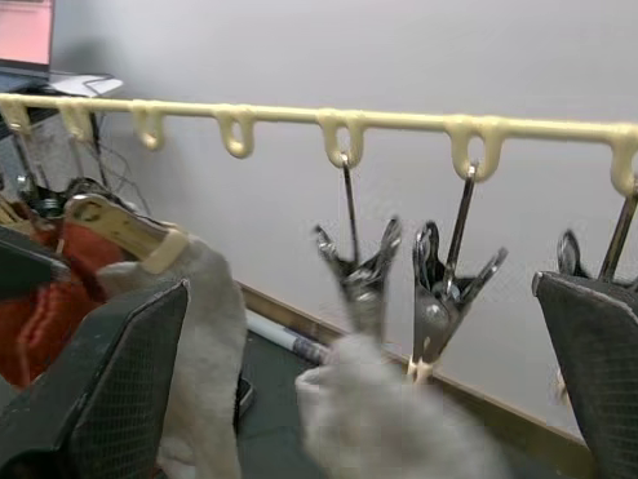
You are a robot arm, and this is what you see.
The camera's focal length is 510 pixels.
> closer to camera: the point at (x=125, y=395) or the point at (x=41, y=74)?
The point at (x=125, y=395)
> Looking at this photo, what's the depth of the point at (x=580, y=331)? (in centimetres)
8.7 centimetres
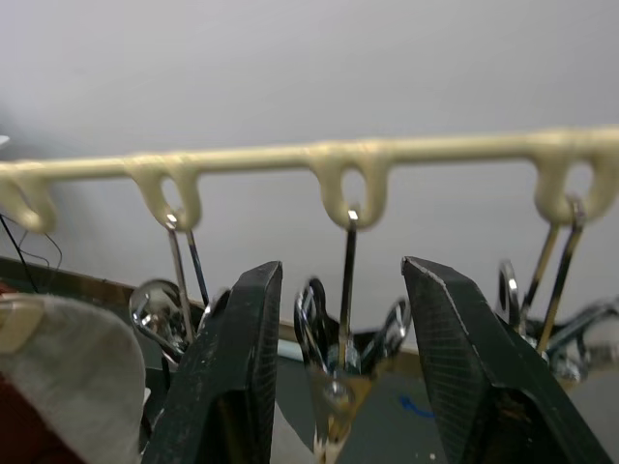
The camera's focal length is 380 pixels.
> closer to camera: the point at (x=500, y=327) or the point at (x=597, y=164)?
The point at (x=500, y=327)
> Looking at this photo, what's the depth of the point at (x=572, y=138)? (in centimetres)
10.1 centimetres
